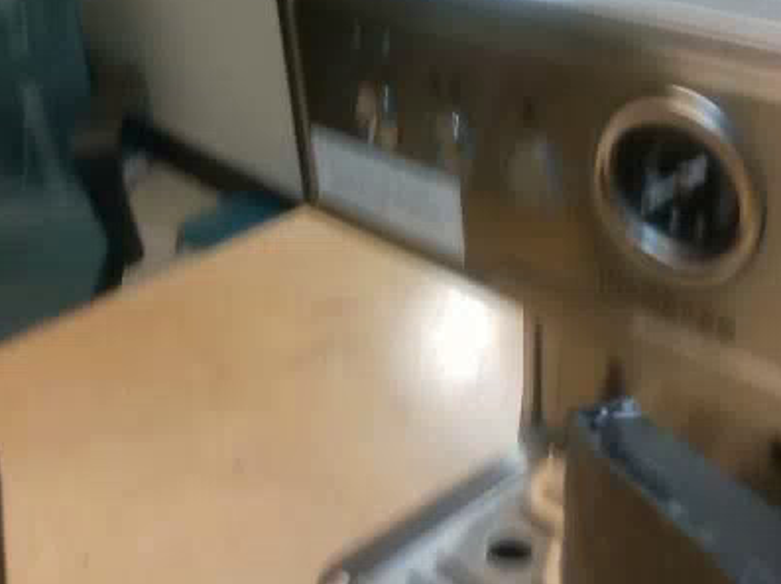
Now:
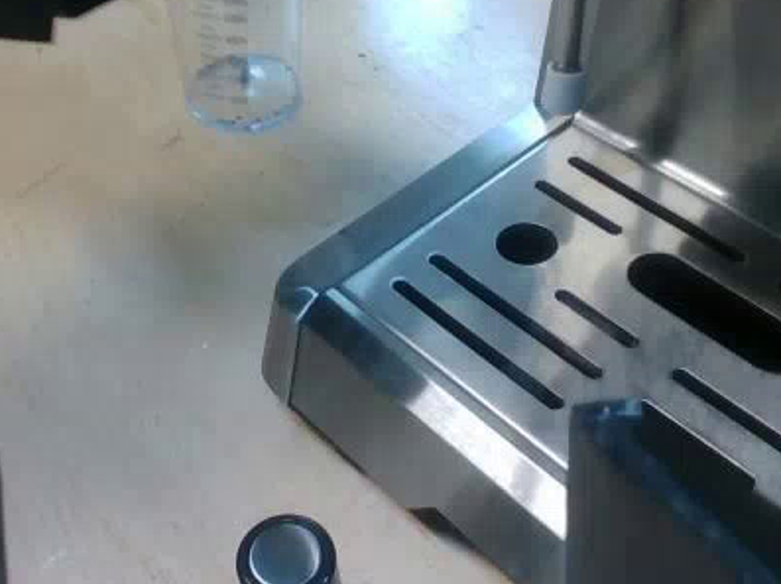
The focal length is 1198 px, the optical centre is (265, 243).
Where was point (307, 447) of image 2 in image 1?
out of view
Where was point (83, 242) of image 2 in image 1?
[162, 540]
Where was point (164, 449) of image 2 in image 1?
out of view
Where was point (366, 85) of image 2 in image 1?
[392, 421]
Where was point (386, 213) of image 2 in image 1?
[404, 525]
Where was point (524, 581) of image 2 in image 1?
out of view
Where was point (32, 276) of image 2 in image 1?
[121, 566]
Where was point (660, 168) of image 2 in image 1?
hidden
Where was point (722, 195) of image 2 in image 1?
hidden
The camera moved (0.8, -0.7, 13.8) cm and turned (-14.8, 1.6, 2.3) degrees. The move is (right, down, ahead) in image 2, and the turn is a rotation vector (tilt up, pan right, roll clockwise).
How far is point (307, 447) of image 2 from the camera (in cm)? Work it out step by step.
Same point in image 1: out of view, so can't triangulate
Estimated depth: about 39.7 cm
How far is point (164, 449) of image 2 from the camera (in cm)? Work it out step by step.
Same point in image 1: out of view, so can't triangulate
Estimated depth: about 40.4 cm
